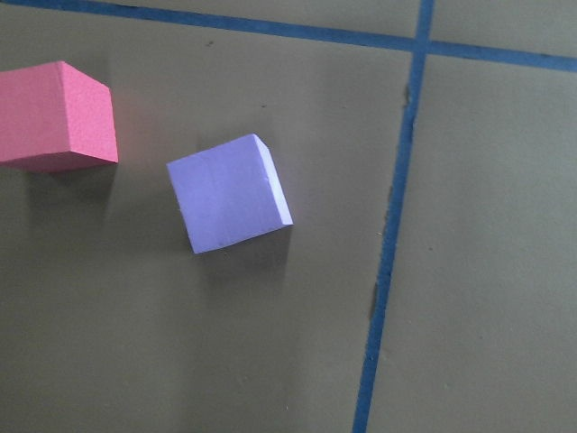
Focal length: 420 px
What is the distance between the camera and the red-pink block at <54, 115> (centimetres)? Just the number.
27.1
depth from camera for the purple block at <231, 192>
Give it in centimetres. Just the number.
25.9
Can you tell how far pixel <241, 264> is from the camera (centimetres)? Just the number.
32.0
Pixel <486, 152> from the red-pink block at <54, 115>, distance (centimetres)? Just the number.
29.9
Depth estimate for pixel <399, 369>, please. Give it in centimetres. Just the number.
30.8
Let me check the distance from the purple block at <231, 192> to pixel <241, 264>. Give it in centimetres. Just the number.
8.1
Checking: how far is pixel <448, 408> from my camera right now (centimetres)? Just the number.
30.5
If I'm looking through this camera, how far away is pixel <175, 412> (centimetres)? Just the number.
32.4
